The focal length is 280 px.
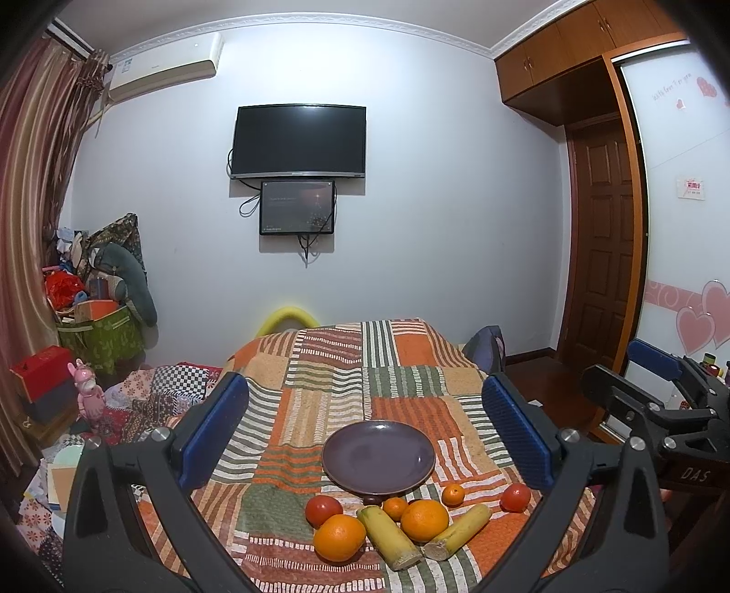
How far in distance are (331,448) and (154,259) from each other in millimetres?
1546

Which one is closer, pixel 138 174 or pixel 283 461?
pixel 283 461

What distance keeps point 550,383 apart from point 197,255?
2519 millimetres

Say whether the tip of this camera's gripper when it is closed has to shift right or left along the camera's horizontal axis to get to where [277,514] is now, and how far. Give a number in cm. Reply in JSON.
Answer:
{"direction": "left", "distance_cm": 12.1}

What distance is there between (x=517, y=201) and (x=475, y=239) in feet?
1.599

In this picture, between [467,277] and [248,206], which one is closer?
[248,206]

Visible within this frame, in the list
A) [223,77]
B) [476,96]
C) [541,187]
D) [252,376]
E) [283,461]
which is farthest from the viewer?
[541,187]

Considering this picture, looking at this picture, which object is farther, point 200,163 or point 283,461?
point 200,163

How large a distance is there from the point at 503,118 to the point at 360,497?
2.273m

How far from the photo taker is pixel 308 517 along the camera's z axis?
27.8cm

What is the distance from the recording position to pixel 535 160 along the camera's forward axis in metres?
1.710

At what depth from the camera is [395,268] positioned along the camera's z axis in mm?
1642

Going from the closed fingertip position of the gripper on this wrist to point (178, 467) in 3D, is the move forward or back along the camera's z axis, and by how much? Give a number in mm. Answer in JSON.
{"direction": "back", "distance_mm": 71}

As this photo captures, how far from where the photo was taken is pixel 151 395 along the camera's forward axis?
74.6 cm

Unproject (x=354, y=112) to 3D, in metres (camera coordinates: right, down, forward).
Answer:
(-0.067, -1.015, 1.335)

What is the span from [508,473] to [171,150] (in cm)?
199.0

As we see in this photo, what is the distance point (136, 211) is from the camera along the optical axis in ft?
3.985

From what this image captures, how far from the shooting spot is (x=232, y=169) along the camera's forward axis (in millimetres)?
1261

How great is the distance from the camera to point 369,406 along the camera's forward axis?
597 millimetres

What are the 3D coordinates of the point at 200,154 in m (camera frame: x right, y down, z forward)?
(-0.949, -0.802, 1.256)

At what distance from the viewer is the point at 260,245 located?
1.448 meters

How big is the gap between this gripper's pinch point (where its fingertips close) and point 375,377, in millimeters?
611

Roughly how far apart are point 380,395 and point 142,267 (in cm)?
154.2

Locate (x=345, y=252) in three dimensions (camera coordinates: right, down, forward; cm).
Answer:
(-11.8, -23.8, 155.9)

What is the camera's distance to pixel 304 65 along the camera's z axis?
49.62 inches

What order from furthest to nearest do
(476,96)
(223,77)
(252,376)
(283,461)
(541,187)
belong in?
(541,187) > (476,96) > (223,77) > (252,376) > (283,461)

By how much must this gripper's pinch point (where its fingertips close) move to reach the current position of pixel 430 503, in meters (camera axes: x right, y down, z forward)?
(0.083, 0.236, 0.152)
